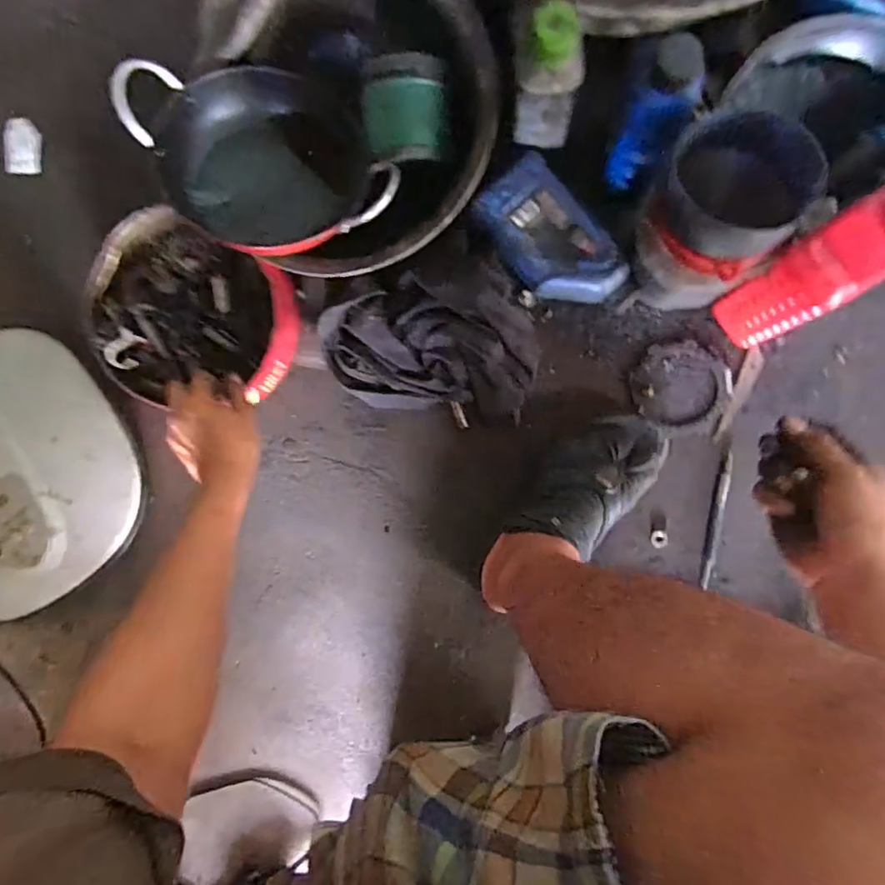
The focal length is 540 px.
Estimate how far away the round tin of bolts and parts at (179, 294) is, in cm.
66.1
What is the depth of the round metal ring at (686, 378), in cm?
65.8
